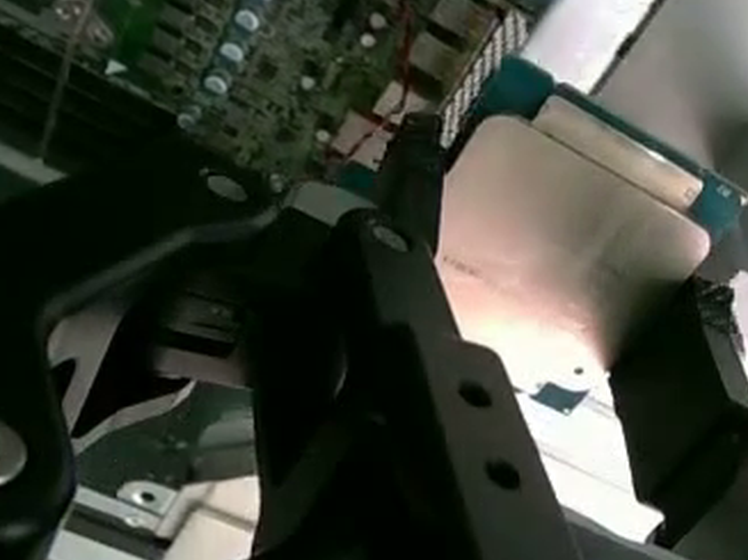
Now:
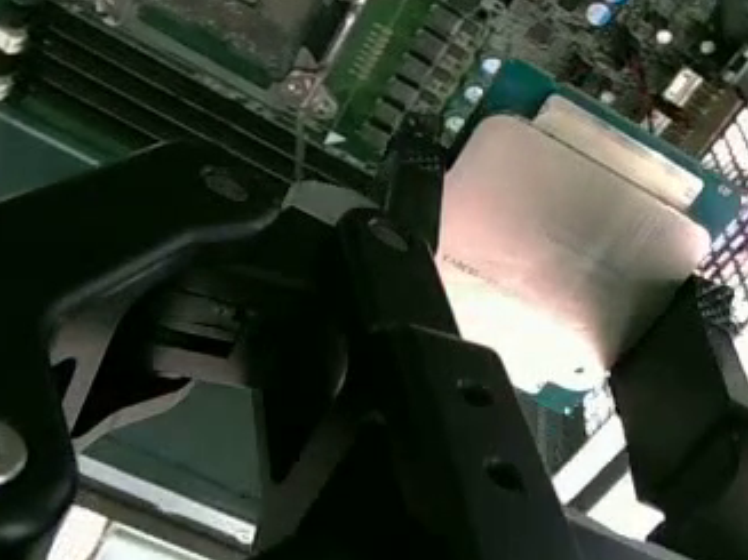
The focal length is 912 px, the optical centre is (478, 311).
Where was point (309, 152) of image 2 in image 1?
[93, 82]
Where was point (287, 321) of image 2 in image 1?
on the gripper
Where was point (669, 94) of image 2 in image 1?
[439, 17]
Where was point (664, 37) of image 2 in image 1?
out of view
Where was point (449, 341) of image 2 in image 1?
on the gripper
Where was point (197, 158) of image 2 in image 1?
on the gripper
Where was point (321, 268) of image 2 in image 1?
on the gripper
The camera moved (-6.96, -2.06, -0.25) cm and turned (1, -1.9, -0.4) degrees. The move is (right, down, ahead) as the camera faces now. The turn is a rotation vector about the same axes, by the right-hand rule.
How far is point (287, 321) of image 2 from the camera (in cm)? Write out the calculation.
Match in image 1: it moves with the camera, so can't triangulate
Depth: about 10.5 cm
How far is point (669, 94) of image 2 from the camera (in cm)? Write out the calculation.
Match in image 1: (439, 17)
Lens distortion: small
Without the rotation = (439, 17) rotated by (-1, 1.9, 0.4) degrees = (471, 35)
Shift in x = 471 - 669 = -198 px
Pixels from centre = 471 - 478 = -7 px
Depth = (focal length * move right - pixels from centre * move ahead) / shift = (912 * (-6.96) - (-7) * (-0.25)) / (-198) = (-6347.52 - 1.75) / (-198) = -6349.27 / (-198) = 32.1 cm
